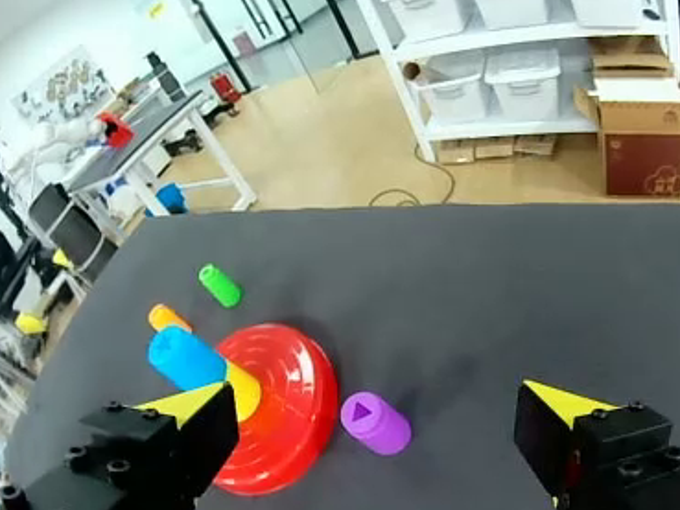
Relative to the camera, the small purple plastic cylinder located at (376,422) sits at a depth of 23.6 cm.
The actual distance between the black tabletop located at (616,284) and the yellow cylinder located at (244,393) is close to 32.7 cm.
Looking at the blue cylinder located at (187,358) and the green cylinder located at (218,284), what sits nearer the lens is the blue cylinder.
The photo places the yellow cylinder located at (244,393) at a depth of 31.0 cm.
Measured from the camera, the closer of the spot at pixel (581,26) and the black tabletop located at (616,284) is the black tabletop located at (616,284).
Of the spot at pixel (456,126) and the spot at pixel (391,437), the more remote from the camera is the spot at pixel (456,126).
